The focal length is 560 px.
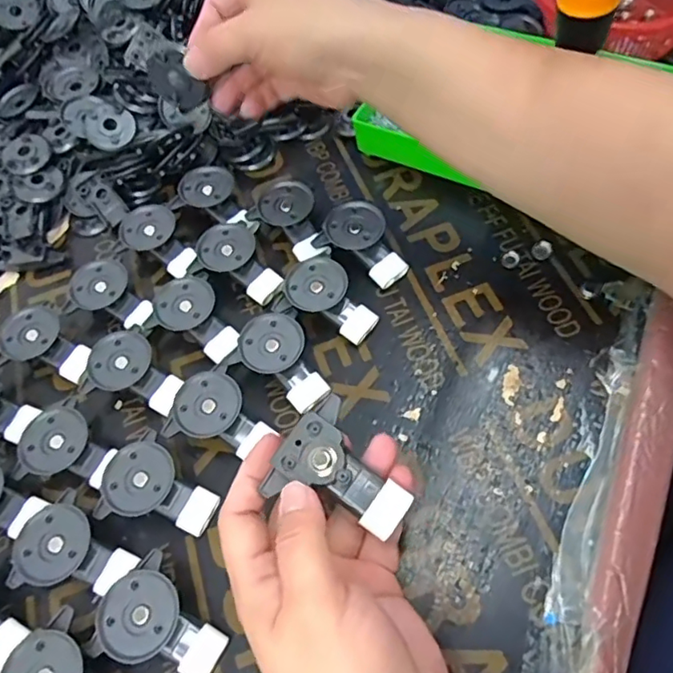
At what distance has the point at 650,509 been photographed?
31.2cm

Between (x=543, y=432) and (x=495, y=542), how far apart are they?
2.93 inches

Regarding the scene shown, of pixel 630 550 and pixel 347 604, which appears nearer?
pixel 347 604

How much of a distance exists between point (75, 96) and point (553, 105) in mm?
396

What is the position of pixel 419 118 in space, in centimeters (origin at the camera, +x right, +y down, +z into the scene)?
(4.9, -12.8, 33.0)

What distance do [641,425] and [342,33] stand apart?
0.929ft

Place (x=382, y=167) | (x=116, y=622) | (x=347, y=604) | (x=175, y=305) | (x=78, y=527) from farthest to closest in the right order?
(x=382, y=167)
(x=175, y=305)
(x=78, y=527)
(x=116, y=622)
(x=347, y=604)

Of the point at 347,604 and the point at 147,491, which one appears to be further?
the point at 147,491

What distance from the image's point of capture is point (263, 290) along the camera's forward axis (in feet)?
1.363

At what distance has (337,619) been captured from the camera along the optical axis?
21.6cm

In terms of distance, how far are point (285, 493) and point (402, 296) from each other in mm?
194

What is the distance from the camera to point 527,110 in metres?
0.301

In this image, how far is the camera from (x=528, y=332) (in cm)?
38.5

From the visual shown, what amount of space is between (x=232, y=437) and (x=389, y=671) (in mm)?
179

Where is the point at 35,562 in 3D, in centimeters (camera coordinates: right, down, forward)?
(-17.0, 12.8, 31.8)

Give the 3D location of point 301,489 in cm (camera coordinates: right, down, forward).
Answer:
(-1.6, 7.1, 26.0)

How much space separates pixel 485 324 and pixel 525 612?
0.590 feet

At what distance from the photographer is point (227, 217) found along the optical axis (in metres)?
0.450

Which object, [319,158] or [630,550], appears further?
[319,158]

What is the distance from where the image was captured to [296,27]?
1.034 ft

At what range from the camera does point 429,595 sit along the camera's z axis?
313mm

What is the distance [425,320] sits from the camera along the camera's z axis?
1.304 feet

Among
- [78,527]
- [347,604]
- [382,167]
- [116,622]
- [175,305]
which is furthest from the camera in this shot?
[382,167]
